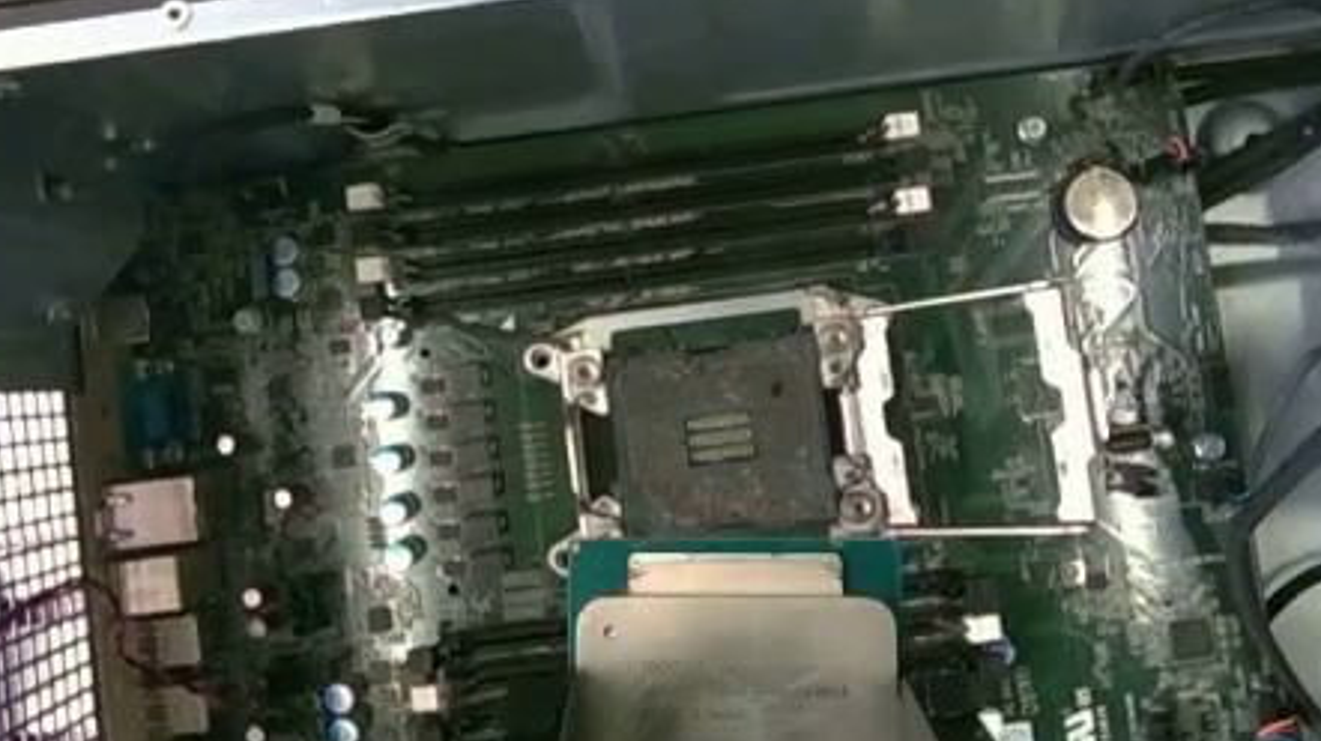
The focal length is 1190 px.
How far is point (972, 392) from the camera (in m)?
0.331
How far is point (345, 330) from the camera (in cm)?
33.5
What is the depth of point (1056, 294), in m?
0.332
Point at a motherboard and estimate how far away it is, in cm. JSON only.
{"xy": [419, 366], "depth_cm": 33.4}
